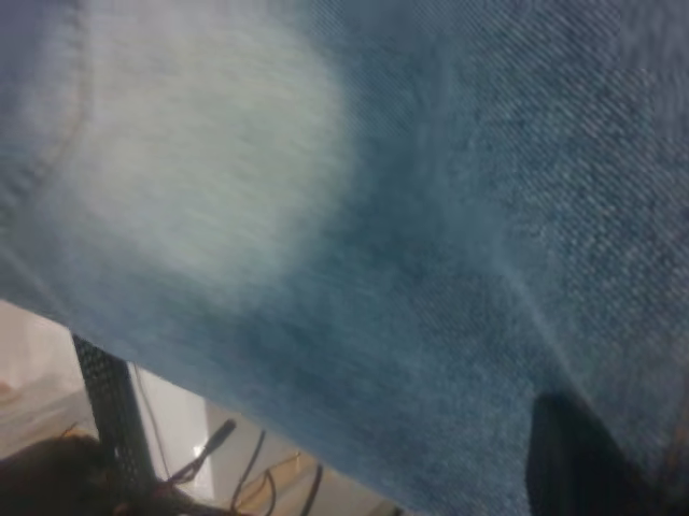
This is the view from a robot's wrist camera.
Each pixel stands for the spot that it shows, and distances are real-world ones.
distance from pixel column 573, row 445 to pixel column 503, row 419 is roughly 3 cm
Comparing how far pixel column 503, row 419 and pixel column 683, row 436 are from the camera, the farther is pixel column 503, row 419.
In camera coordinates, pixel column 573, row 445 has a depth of 10 cm.
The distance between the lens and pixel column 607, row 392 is 12 cm.
